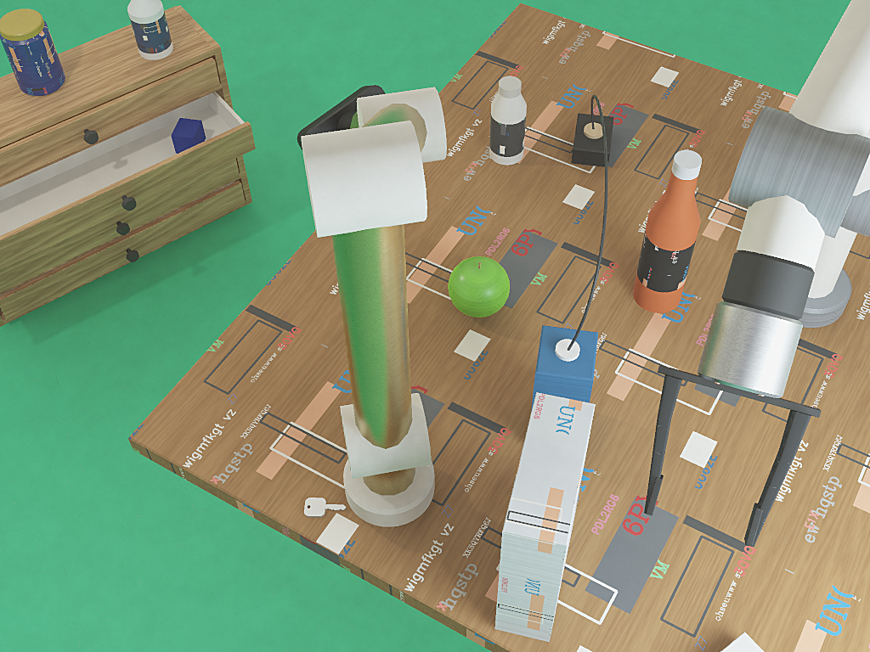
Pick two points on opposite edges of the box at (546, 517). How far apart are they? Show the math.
True size ≈ 5.8 cm
Edge pixels: (507, 510), (573, 523)
Size in pixels = √((573 − 507)² + (523 − 510)²) = 67 px
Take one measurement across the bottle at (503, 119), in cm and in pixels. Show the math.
True size ≈ 4.7 cm
Edge pixels: (490, 119), (525, 121)
Size in pixels = √((525 − 490)² + (121 − 119)²) = 35 px
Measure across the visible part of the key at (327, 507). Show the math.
True size ≈ 4.4 cm
Edge pixels: (305, 507), (345, 507)
Size in pixels = 345 − 305 = 40 px
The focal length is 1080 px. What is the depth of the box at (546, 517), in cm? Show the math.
Distance = focal length × true size / size in pixels = 1080 × 5.8 / 67 = 93.5 cm
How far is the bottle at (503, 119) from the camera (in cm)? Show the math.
Distance = focal length × true size / size in pixels = 1080 × 4.7 / 35 = 145.0 cm
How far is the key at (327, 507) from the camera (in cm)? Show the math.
Distance = focal length × true size / size in pixels = 1080 × 4.4 / 40 = 118.8 cm
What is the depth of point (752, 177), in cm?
81.2
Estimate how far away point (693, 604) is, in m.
1.105
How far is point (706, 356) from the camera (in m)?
0.835
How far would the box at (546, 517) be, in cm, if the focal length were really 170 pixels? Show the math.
Distance = focal length × true size / size in pixels = 170 × 5.8 / 67 = 14.7 cm
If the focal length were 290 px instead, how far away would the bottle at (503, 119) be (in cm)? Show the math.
Distance = focal length × true size / size in pixels = 290 × 4.7 / 35 = 38.9 cm
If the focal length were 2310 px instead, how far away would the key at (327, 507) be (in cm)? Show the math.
Distance = focal length × true size / size in pixels = 2310 × 4.4 / 40 = 254.1 cm
